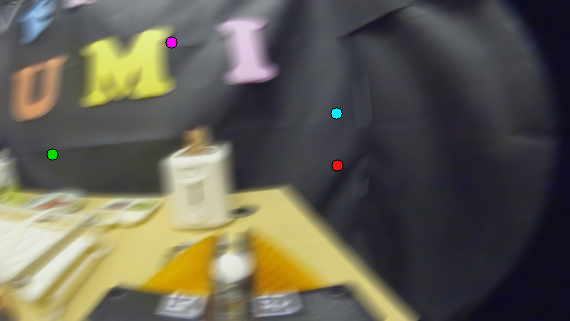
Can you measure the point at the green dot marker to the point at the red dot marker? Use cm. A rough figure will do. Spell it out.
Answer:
One hundred twelve centimetres.
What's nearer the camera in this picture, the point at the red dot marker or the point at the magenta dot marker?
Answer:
The point at the magenta dot marker.
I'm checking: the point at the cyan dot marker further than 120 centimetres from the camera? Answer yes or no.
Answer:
No.
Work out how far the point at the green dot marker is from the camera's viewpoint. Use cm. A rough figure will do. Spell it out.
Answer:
Forty-six centimetres.
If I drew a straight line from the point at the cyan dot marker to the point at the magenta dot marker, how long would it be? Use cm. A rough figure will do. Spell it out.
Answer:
Sixty-eight centimetres.
